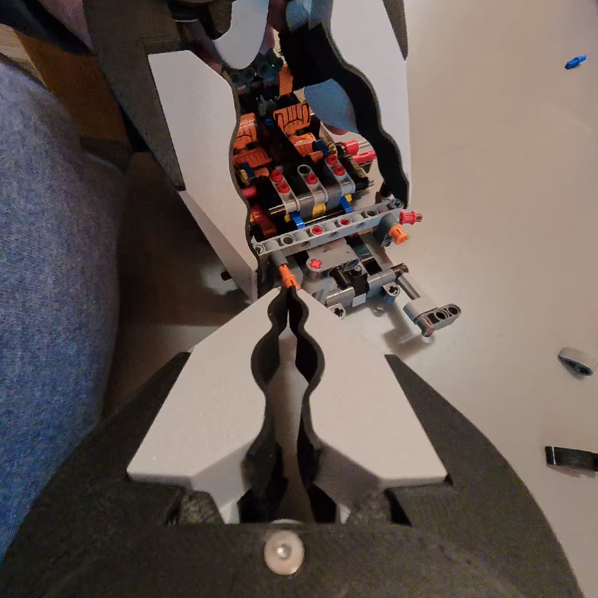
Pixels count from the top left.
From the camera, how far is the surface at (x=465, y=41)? The camera is separated from the surface at (x=465, y=41) by 30.4 centimeters.
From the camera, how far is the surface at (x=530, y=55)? The camera is separated from the surface at (x=530, y=55) by 30.0 centimeters.
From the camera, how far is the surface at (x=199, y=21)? The camera is separated from the surface at (x=199, y=21) by 12.0 centimeters.
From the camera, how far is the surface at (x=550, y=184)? The camera is separated from the surface at (x=550, y=184) by 23.4 centimeters.
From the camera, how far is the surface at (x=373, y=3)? The camera is separated from the surface at (x=373, y=3) by 13.1 centimeters.
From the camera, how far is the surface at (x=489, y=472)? The camera is separated from the surface at (x=489, y=472) by 6.4 centimeters.
